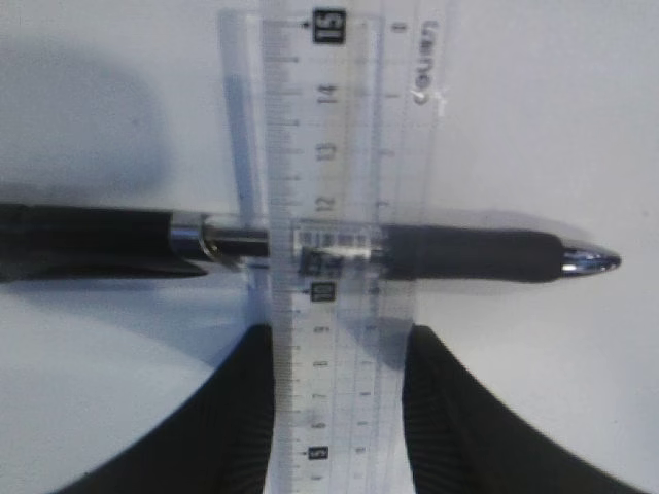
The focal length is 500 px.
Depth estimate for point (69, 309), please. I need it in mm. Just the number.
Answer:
108
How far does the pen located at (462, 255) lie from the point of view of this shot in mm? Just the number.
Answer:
105
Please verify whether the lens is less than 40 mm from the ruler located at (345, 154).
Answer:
nope
